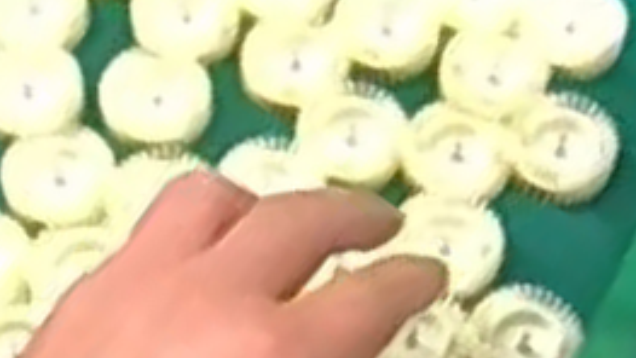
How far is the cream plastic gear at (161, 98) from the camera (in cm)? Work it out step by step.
Edges: (96, 98), (213, 98)
True size ≈ 3.4 cm
Apparent size = 213 - 96 = 117 px
Focal length ≈ 1810 px
Depth = focal length · true size / apparent size = 1810 · 3.4 / 117 = 52.6 cm
